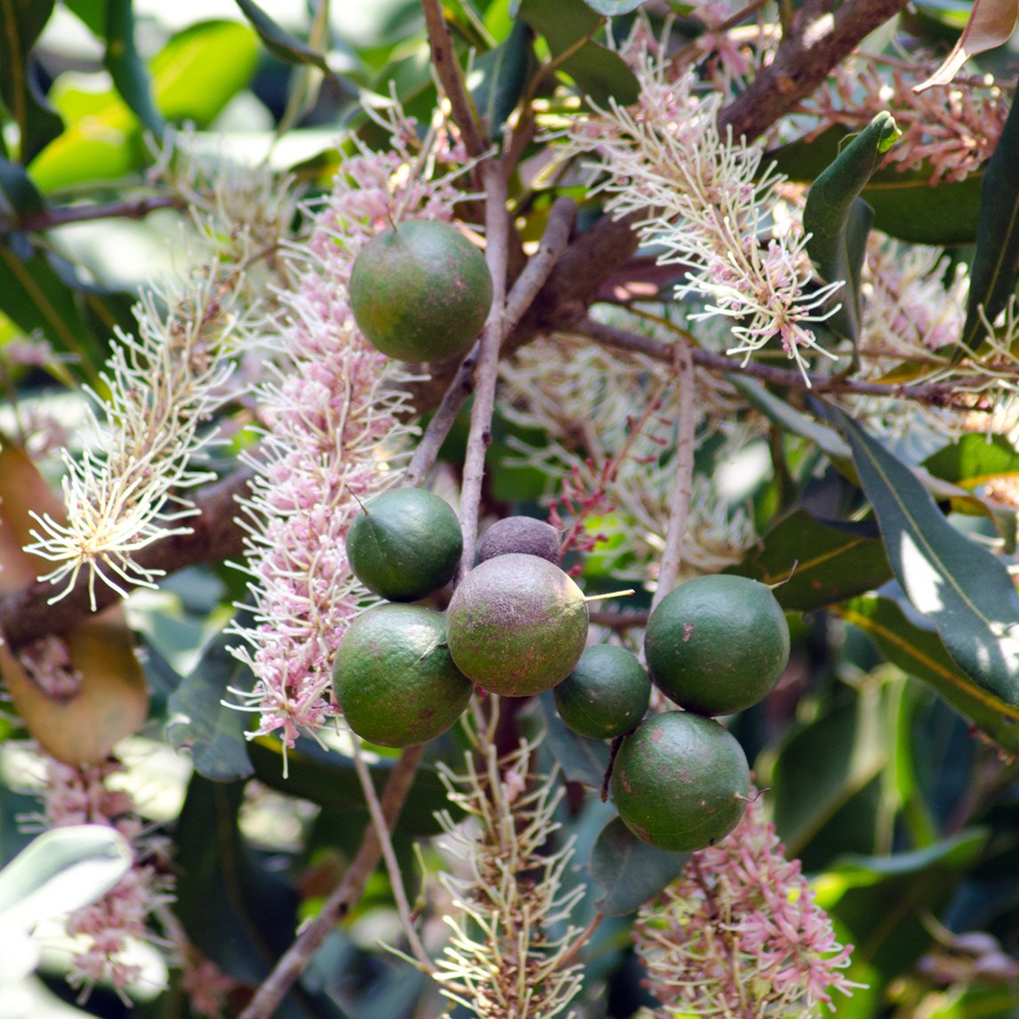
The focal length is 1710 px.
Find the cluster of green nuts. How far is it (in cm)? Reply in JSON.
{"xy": [537, 602], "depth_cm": 34.7}
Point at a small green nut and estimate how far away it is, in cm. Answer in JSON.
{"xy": [405, 544], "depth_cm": 36.7}
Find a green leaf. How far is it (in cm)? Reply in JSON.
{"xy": [846, 218], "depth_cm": 40.8}
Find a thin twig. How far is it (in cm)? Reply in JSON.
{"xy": [766, 370], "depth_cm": 46.5}
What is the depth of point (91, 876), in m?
0.374
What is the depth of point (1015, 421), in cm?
50.0
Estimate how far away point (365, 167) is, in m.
0.445
